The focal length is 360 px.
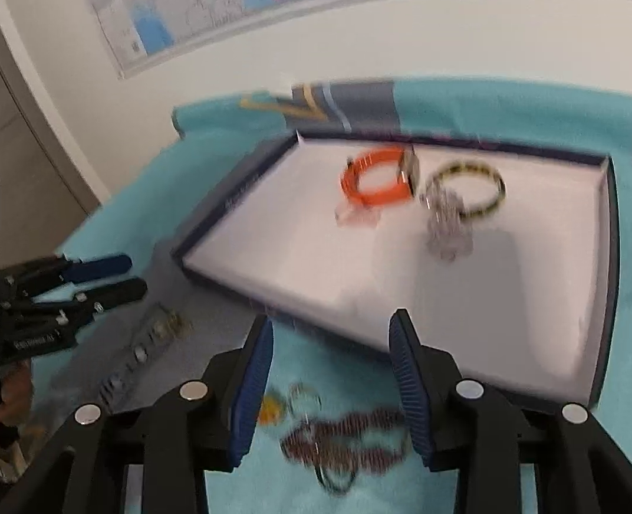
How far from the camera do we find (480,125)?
0.310 metres

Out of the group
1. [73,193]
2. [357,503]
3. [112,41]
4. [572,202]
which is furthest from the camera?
[73,193]

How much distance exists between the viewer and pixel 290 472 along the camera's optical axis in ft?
0.538

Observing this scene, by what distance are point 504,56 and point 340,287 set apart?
26.0 centimetres

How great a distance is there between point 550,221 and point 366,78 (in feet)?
0.862

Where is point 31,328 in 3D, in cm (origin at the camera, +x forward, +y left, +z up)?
(15.8, 16.4, -4.4)

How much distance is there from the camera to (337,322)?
221mm

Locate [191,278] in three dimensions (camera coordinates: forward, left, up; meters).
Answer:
(0.284, 0.102, -0.019)

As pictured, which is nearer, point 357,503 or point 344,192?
point 357,503

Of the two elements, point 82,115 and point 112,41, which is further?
point 82,115

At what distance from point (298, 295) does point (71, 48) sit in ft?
3.154

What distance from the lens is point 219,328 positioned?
0.250 meters

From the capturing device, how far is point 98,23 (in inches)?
21.47

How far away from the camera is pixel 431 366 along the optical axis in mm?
88

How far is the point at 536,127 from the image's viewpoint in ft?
0.901

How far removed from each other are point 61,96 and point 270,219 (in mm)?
1179

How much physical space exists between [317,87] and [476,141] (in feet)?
0.741

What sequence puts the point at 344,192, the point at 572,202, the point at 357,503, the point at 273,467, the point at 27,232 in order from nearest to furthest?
the point at 357,503 → the point at 273,467 → the point at 572,202 → the point at 344,192 → the point at 27,232

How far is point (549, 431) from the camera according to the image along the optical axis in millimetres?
63

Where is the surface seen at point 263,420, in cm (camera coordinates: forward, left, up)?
(19.1, 3.1, -9.4)

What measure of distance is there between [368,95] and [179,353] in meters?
0.316

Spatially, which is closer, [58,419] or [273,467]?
[273,467]

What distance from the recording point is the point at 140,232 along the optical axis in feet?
1.276
